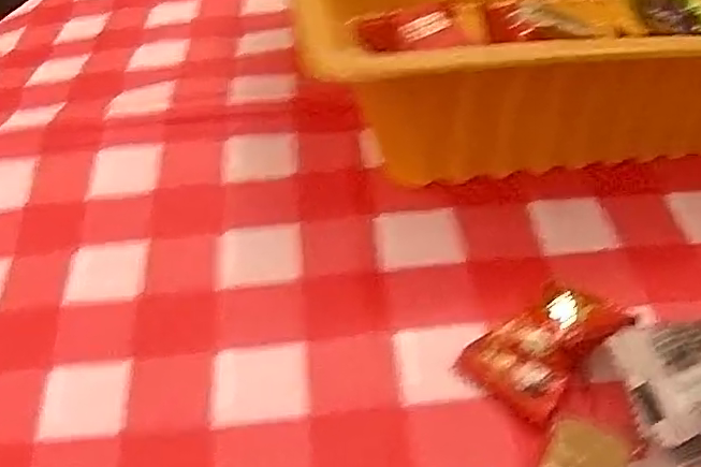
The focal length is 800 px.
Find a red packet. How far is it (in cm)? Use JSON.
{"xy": [538, 345], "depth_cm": 22.5}
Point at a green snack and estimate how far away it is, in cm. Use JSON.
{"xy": [671, 4], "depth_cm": 35.0}
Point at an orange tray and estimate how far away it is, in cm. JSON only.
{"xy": [590, 110], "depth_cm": 27.5}
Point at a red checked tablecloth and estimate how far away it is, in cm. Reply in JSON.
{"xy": [53, 301], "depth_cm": 25.1}
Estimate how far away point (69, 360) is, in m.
0.23
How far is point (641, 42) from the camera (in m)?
0.24
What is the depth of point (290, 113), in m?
0.33
